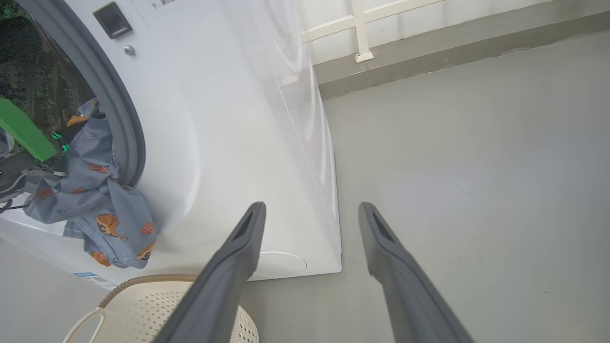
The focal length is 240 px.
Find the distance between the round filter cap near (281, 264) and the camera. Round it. 39 cm
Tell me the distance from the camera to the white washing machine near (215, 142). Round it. 22 cm
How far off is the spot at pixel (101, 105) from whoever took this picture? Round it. 22 cm
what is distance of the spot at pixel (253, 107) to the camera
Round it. 20 cm
